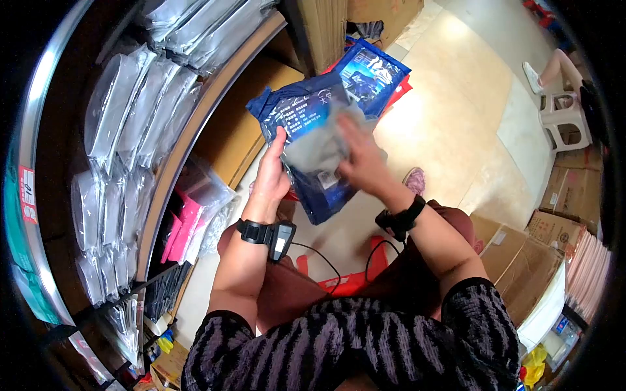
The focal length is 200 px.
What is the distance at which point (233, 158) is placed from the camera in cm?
75.9

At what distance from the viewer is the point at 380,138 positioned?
83.9 cm

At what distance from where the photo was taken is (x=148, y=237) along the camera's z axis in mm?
415

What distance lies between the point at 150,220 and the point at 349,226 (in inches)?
29.31

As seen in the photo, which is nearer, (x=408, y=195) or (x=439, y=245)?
(x=439, y=245)

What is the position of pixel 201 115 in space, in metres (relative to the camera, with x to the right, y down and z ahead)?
(-0.226, -0.178, 0.345)

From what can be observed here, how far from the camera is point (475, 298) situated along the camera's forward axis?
6.86 inches

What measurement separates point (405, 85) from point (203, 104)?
25.98 inches

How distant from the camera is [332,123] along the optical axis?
32.0 cm

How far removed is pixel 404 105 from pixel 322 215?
0.788 metres

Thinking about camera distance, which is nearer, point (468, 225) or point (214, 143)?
point (468, 225)

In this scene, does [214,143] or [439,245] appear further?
[214,143]

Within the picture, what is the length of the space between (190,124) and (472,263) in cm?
59.2

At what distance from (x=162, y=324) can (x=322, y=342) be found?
4.403ft

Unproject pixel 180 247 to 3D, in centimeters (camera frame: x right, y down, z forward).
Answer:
(-49.6, 17.8, 63.3)

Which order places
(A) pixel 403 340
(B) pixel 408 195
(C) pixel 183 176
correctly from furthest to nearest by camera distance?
(C) pixel 183 176, (B) pixel 408 195, (A) pixel 403 340

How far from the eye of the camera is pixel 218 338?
193 mm

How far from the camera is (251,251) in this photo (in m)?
0.324

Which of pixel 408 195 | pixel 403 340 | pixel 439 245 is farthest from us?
pixel 408 195

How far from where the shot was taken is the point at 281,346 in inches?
8.07

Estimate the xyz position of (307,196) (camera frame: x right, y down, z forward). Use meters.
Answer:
(-0.007, -0.007, 0.367)

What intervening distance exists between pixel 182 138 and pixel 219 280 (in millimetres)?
296

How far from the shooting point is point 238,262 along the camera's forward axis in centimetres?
31.7
